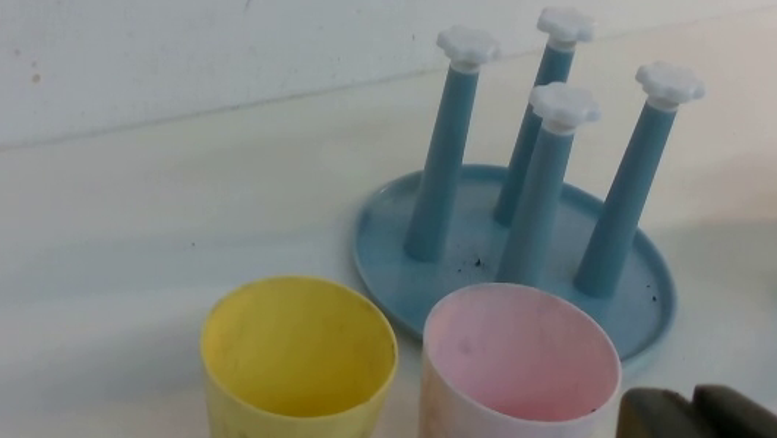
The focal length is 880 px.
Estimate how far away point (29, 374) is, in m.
0.413
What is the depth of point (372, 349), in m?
0.355
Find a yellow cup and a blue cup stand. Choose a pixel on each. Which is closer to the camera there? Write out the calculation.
Yellow cup: pixel (299, 397), depth: about 38.8 cm
Blue cup stand: pixel (523, 233), depth: about 46.6 cm
Depths: 38.8 < 46.6
Answer: yellow cup
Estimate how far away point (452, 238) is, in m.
0.538
